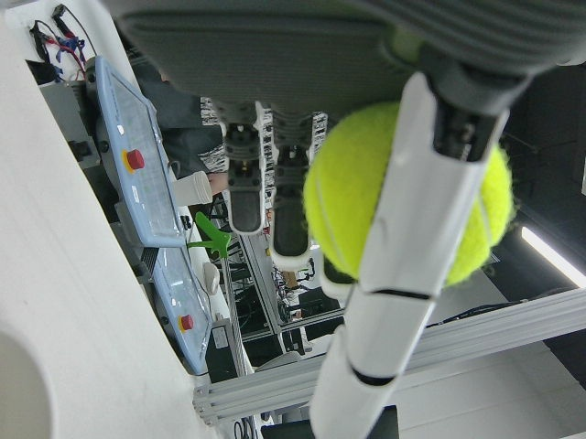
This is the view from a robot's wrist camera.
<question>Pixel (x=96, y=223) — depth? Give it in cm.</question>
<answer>Around 51.0cm.</answer>
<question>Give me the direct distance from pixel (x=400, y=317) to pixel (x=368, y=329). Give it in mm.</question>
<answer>About 7mm.</answer>
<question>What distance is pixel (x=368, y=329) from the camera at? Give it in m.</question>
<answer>Roughly 0.087m.</answer>
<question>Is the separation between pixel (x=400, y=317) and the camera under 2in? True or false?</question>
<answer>false</answer>
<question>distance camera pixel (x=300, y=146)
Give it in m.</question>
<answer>Roughly 0.166m.</answer>
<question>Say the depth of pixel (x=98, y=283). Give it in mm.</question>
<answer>Close to 476mm.</answer>
